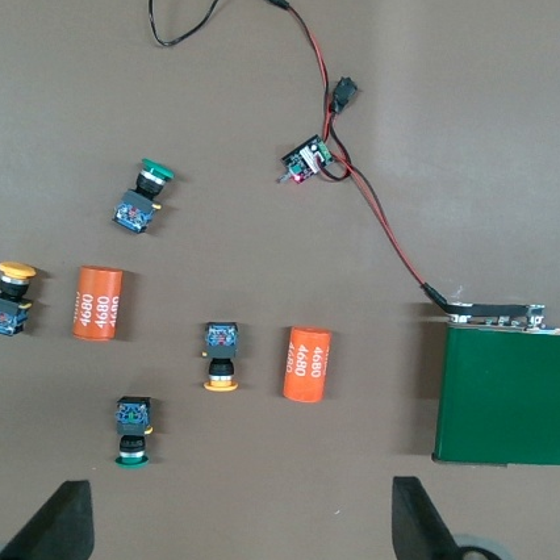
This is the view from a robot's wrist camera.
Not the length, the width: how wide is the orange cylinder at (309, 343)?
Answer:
~4.3 cm
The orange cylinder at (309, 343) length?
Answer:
~8.6 cm
